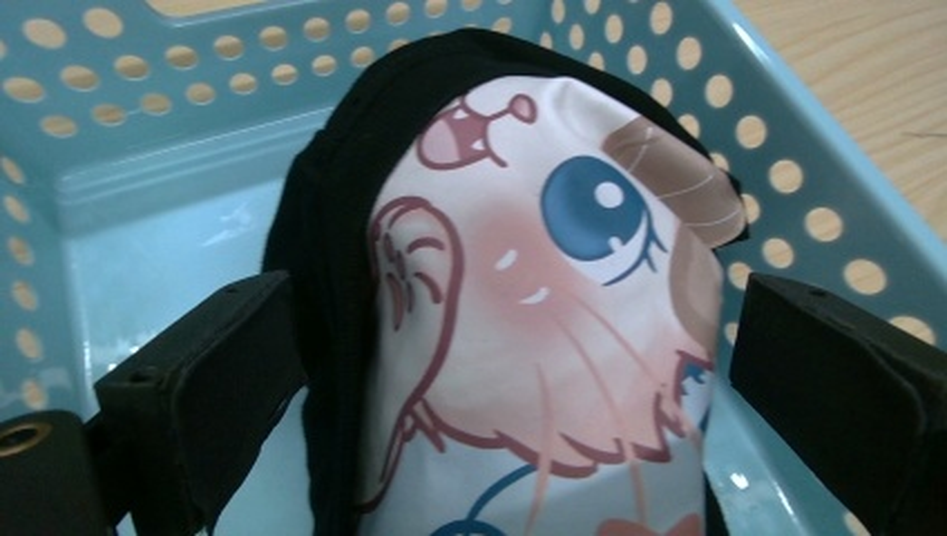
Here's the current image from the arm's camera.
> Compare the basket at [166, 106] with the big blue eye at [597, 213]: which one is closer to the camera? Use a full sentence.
Between the basket at [166, 106] and the big blue eye at [597, 213], the one more in the foreground is the big blue eye.
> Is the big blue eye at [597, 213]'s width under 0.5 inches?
no
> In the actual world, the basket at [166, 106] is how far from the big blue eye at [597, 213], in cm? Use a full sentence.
Going straight from the basket at [166, 106] to the big blue eye at [597, 213] covers 16.1 centimeters.
